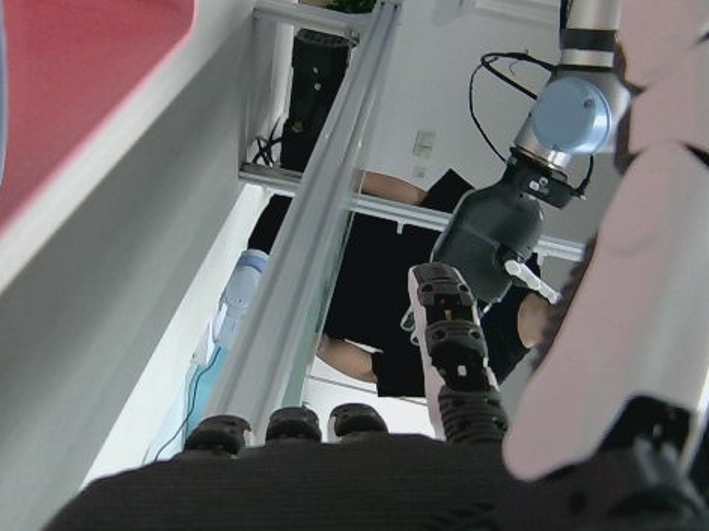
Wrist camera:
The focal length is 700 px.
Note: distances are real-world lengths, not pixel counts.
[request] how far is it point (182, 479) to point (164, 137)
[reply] My estimate is 0.719 meters.
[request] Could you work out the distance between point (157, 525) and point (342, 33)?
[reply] They're about 1.076 meters apart.
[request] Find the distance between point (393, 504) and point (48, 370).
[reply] ~0.572 meters
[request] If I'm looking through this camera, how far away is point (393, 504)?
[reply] Around 0.086 meters.
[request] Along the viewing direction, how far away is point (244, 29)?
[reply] It's roughly 1.034 meters from the lens.
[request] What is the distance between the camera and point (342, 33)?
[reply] Roughly 1.084 meters.
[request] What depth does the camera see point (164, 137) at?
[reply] Close to 0.762 meters.
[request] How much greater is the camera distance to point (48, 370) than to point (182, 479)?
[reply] My estimate is 0.498 meters.
